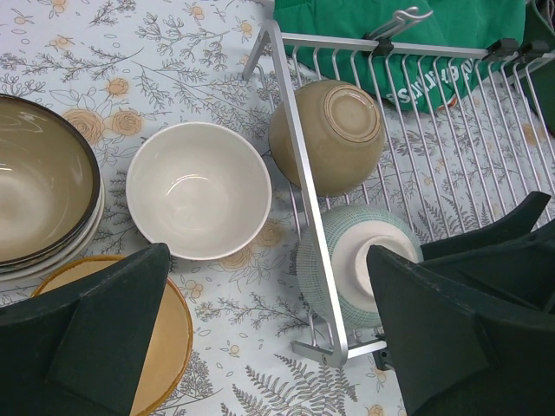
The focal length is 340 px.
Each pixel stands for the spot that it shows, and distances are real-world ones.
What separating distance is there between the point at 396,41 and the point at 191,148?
0.268 metres

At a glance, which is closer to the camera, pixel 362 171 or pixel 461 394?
pixel 461 394

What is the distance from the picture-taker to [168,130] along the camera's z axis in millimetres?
275

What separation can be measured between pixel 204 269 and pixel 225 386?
0.347 feet

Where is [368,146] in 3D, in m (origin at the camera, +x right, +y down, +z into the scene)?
(0.081, -0.054, 0.283)

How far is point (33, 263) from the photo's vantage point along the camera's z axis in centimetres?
19.5

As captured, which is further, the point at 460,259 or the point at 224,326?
the point at 224,326

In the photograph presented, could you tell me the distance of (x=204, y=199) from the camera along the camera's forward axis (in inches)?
12.86

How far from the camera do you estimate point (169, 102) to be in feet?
1.140

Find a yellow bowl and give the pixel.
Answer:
(165, 338)

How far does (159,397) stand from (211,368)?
2.99 inches

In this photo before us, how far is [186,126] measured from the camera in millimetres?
281

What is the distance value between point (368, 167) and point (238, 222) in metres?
0.125

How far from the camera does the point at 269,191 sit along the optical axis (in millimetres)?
289

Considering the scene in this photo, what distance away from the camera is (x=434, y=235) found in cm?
41.2

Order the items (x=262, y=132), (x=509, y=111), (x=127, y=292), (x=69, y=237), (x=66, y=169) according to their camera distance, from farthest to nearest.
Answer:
(x=509, y=111) → (x=262, y=132) → (x=66, y=169) → (x=69, y=237) → (x=127, y=292)

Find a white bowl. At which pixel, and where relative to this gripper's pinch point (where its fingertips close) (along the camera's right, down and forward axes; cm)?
(198, 189), offset (-6.8, -3.9, 17.5)

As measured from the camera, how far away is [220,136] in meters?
0.294

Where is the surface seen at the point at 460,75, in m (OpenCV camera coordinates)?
(0.242, -0.173, 0.430)
